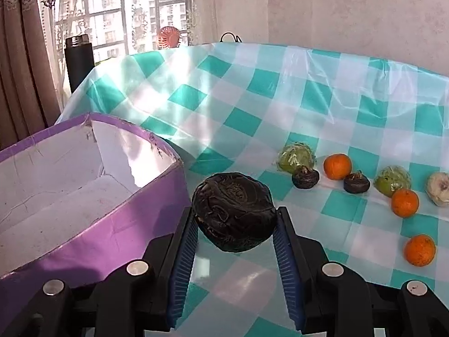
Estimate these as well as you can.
Input: To start with the rightmost of the two items in the image, which should the arm pick up, the dark fruit at <233, 209> or the orange at <419, 251>?
Output: the orange
Input: Which direction, right or left, would the dark fruit at <233, 209> need to go to end up on the other side of the orange at <419, 251> as seen by the camera?
Output: right
Input: Suppose a leash fixed at the camera lets a toy go as far as the dark fruit at <233, 209> at most. Could the toy get to the orange at <419, 251>?
Output: no
Input: If the camera pans steadily, which direction, left or right, makes the purple-rimmed white box at <78, 199> drop out of view soonest?
Output: right
Input: Which way should the purple-rimmed white box at <78, 199> slide to get closer to the centre of the photo, right or left?
Output: right
